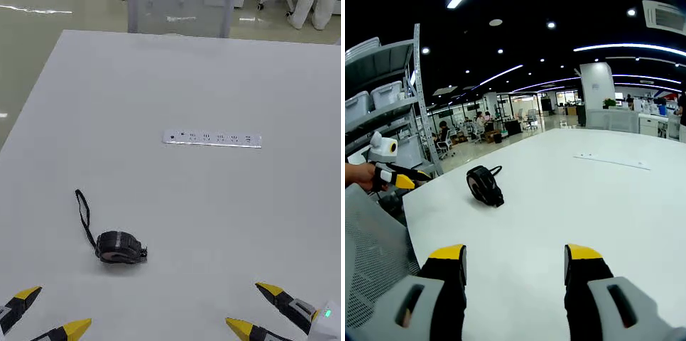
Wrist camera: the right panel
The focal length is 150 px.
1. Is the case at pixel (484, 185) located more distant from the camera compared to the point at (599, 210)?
yes
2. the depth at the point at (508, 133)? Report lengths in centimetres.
It's roughly 478.0 cm from the lens.
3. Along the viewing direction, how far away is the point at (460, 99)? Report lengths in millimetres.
Estimated at 5286 mm.
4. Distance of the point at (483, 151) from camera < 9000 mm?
yes
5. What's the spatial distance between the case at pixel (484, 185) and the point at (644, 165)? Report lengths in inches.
Best guess: 19.7 in.
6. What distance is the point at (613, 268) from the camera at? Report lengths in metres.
Looks like 0.139 m.
